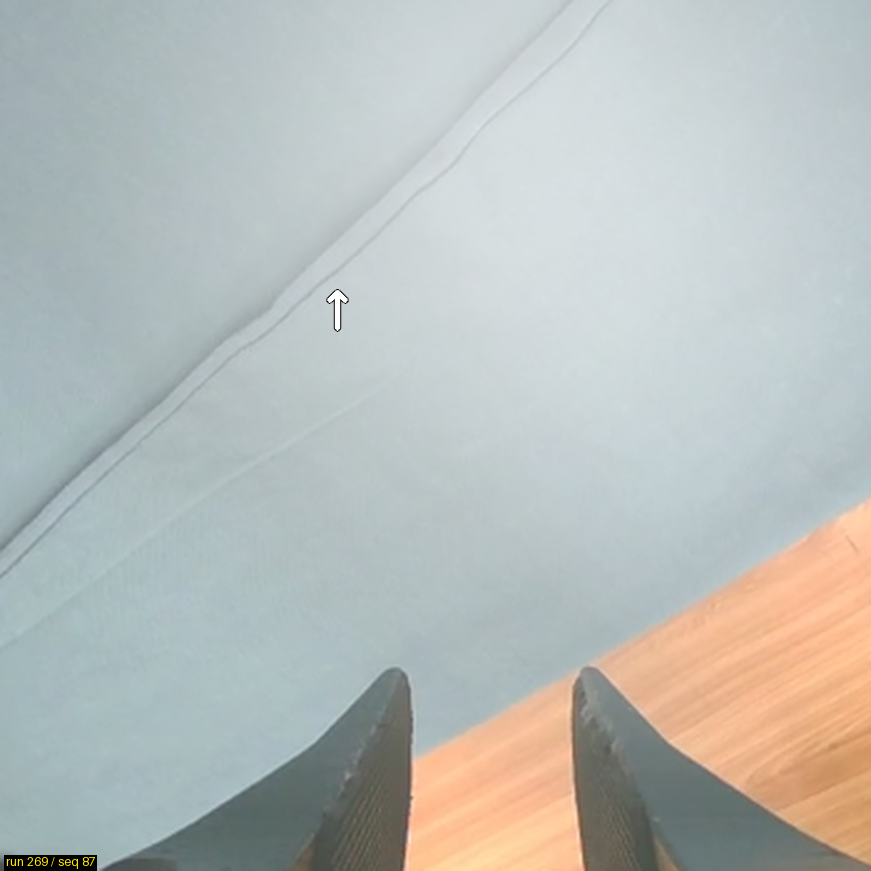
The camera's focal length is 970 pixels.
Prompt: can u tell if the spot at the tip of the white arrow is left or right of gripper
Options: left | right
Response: left

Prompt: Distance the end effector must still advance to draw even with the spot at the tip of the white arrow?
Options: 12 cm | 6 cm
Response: 12 cm

